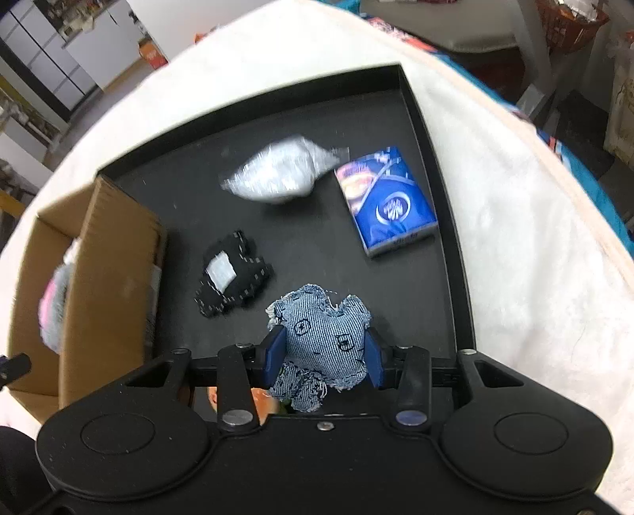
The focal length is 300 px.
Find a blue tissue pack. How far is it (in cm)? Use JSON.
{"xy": [386, 198], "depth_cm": 18.7}
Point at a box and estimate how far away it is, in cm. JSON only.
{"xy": [111, 258], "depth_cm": 17.9}
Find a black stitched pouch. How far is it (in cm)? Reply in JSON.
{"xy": [232, 273], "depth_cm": 20.3}
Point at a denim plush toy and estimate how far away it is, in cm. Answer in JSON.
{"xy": [325, 329], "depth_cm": 13.0}
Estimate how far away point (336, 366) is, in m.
0.128
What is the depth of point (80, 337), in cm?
14.2
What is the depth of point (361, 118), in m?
0.241
